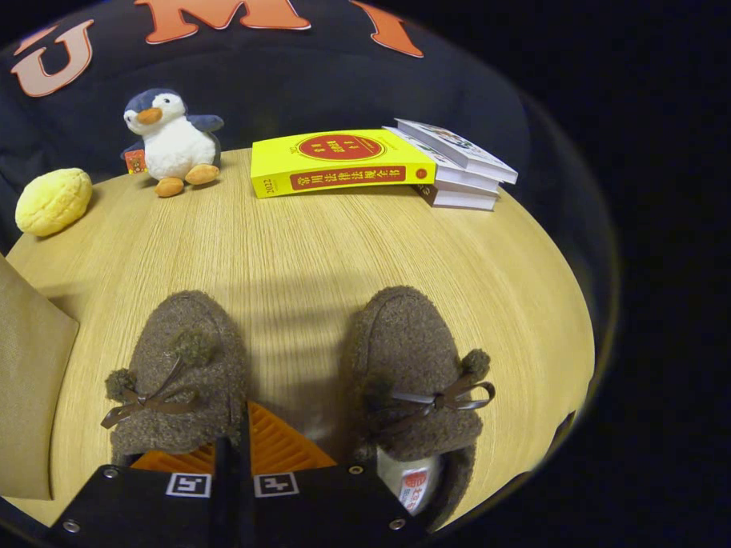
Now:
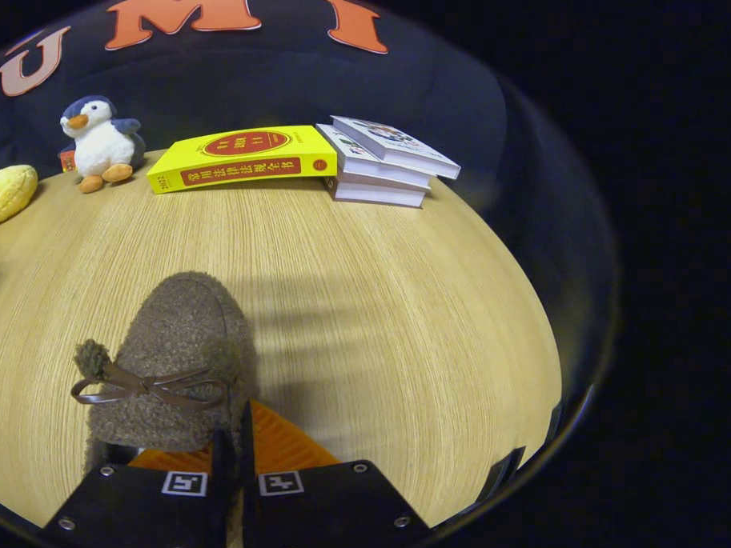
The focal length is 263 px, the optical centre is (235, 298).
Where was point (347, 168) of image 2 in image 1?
[439, 176]
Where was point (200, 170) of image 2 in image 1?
[311, 174]
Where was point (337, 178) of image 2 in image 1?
[435, 186]
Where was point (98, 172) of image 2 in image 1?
[179, 173]
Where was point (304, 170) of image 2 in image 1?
[408, 177]
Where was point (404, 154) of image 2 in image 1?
[480, 163]
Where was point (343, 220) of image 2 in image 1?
[447, 226]
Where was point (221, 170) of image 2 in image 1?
[332, 175]
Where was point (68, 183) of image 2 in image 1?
[130, 188]
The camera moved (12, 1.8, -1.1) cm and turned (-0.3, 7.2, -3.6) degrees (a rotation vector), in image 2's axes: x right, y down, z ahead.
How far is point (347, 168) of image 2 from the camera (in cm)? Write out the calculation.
In image 1: (439, 176)
Lens distortion: too large to triangulate
Estimated depth ≈ 28.8 cm
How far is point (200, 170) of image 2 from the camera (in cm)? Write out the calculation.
In image 1: (311, 174)
Lens distortion: too large to triangulate
Estimated depth ≈ 31.7 cm
